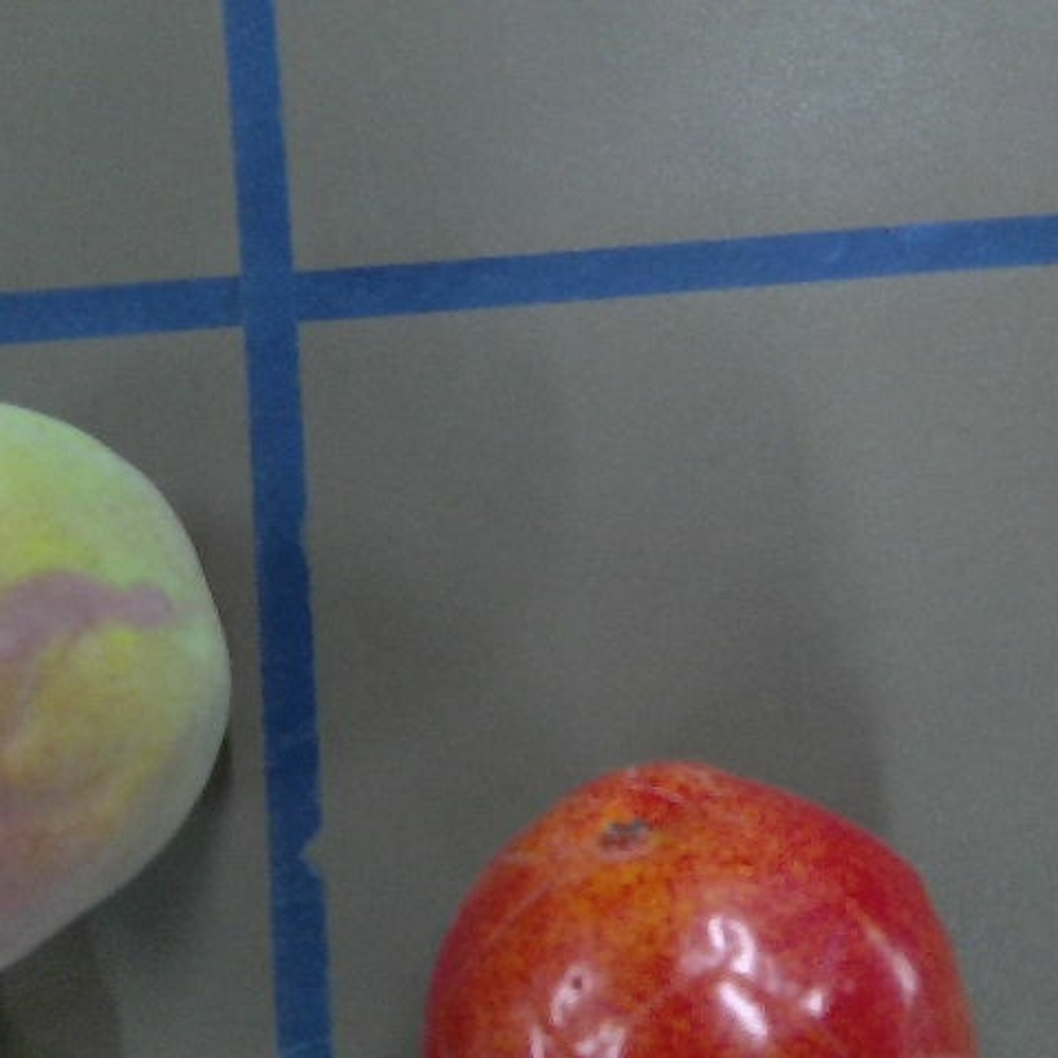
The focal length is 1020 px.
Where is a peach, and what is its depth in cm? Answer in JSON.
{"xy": [78, 655], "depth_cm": 13.1}
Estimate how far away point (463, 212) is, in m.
0.195
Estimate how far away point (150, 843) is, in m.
0.145
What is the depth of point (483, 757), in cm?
18.6
